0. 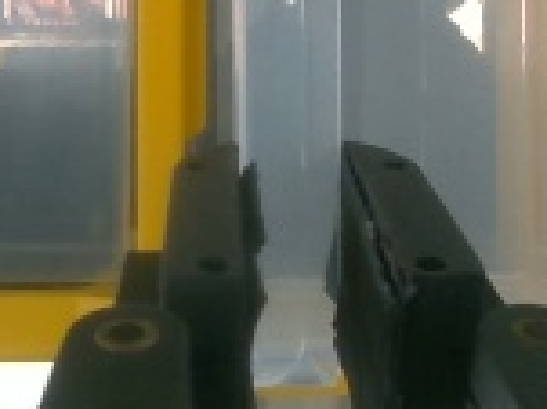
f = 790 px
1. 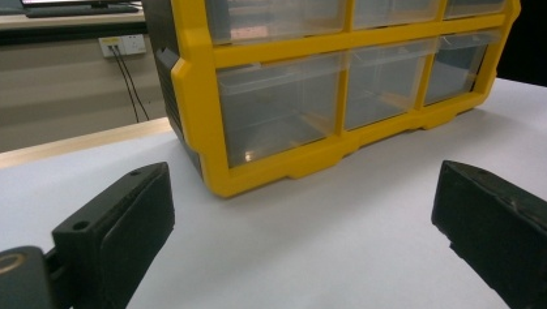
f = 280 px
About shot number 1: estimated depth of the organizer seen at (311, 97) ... 24.5 cm
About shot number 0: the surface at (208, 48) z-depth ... 20.0 cm
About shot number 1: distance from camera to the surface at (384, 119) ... 31.1 cm
